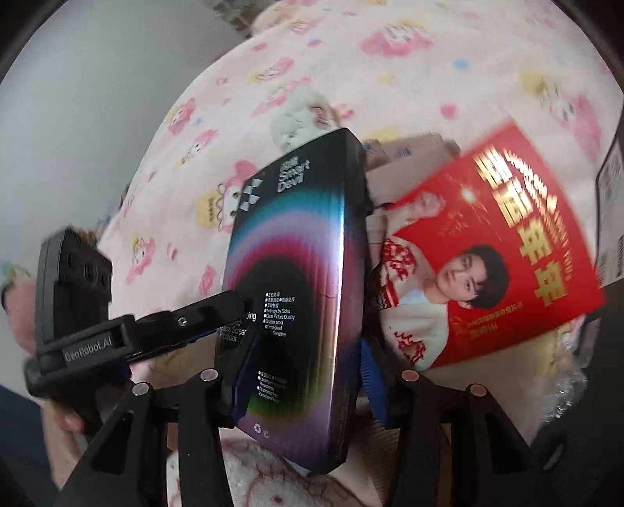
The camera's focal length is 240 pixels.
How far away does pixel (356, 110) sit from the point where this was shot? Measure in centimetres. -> 19.3 cm
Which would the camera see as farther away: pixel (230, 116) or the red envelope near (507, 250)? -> pixel (230, 116)
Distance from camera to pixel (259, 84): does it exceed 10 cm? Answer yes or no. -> yes
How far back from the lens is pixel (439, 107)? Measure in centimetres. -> 14.6 cm
